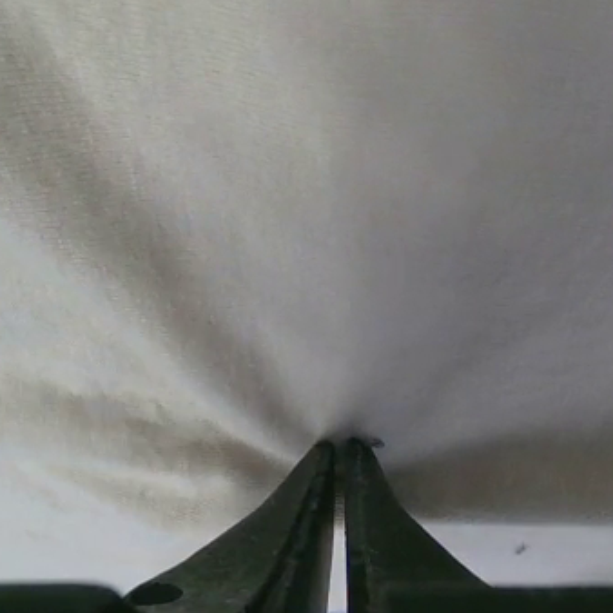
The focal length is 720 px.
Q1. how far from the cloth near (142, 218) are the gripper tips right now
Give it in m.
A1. 0.070 meters away.

